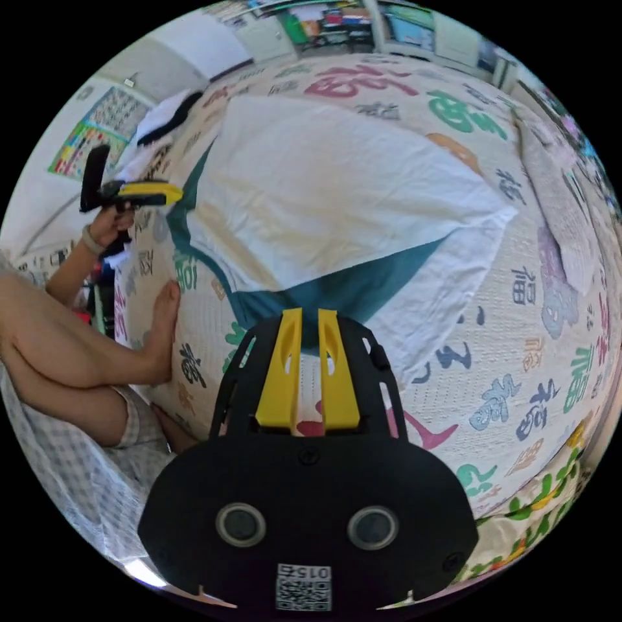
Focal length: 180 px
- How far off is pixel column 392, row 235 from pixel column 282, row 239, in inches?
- ~4.4in
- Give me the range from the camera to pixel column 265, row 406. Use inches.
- ~2.5in
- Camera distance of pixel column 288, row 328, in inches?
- ~3.9in
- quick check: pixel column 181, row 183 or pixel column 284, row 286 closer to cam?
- Pixel column 284, row 286
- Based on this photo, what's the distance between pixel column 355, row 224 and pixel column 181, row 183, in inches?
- ~12.8in
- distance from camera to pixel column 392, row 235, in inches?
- ~6.0in
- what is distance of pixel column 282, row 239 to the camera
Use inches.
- ~7.2in
